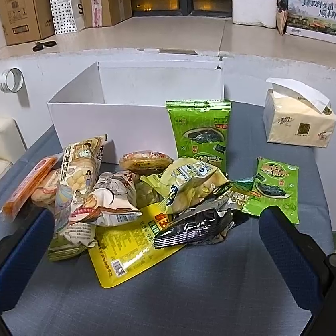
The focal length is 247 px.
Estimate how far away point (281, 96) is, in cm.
42.1
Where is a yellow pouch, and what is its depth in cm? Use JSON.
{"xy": [131, 245], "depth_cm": 27.7}
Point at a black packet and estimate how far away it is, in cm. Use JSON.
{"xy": [195, 225], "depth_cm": 24.0}
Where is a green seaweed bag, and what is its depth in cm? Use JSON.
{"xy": [198, 129], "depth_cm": 31.0}
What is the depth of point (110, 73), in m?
0.55
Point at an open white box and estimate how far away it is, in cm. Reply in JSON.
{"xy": [118, 117], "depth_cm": 36.3}
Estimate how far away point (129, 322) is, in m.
0.21
